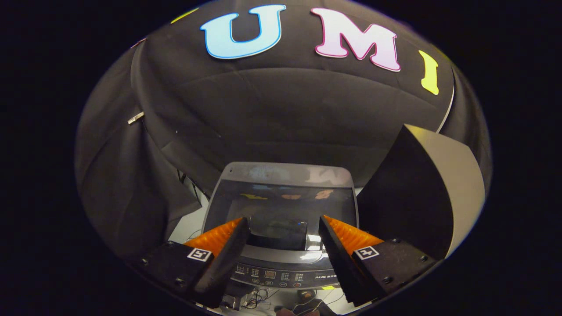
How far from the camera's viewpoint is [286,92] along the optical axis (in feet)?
1.532

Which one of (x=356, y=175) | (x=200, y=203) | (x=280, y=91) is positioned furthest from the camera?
(x=200, y=203)

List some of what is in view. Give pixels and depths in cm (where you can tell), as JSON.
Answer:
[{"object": "pale floor", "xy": [189, 228], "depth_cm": 91.4}, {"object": "black cloth wall", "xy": [264, 113], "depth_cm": 54.3}, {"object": "tall dark panel", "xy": [422, 192]}, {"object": "washing machine", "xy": [281, 263]}]

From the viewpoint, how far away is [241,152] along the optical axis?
722 millimetres

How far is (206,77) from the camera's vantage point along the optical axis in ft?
1.322

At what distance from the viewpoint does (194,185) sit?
106.4 cm

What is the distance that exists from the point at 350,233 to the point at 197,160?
0.920m

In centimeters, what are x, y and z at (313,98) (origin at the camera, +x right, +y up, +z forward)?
(10.6, 28.2, 47.8)

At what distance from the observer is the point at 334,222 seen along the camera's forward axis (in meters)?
0.130

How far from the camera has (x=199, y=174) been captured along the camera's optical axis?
2.892 ft

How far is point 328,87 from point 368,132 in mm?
306

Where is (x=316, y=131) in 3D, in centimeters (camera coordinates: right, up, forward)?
(13.4, 16.0, 59.5)

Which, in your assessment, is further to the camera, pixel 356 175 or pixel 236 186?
pixel 356 175

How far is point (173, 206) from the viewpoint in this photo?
849 millimetres

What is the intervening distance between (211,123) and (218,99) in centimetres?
14.4

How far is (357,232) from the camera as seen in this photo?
0.101 m

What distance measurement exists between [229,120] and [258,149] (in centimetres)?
21.9

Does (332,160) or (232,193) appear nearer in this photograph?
(232,193)
